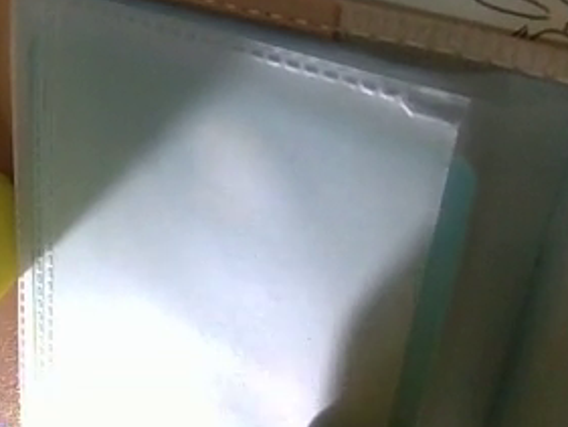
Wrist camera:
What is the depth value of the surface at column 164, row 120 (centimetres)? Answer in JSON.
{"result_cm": 9.2}
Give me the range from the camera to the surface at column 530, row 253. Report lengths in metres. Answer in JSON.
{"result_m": 0.081}
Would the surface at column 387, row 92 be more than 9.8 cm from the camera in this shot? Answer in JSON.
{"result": false}
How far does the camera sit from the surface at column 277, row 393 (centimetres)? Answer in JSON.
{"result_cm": 9.6}
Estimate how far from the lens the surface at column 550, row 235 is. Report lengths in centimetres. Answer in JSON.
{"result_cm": 8.0}
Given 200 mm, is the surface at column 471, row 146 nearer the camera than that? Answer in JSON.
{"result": true}
